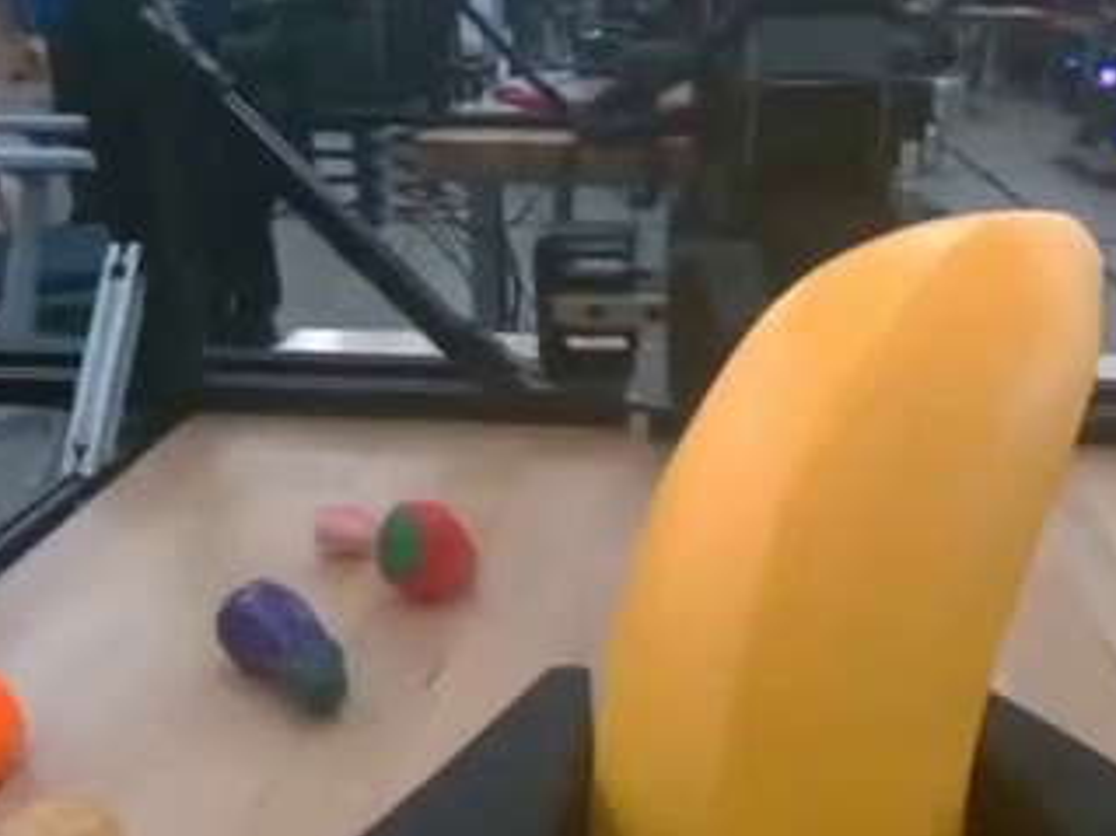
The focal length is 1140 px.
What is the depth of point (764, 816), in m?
0.079
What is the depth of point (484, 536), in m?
0.593
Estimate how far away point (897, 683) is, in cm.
8.0
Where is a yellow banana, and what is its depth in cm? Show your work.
Location: (872, 459)
Edge pixels: (607, 671), (978, 720)
Size in the image = sqrt((978 - 607)**2 + (720 - 671)**2) = 374 px
True size ~ 2.8 cm
Depth = focal length * true size / size in the image = 1140 * 2.8 / 374 = 8.5 cm
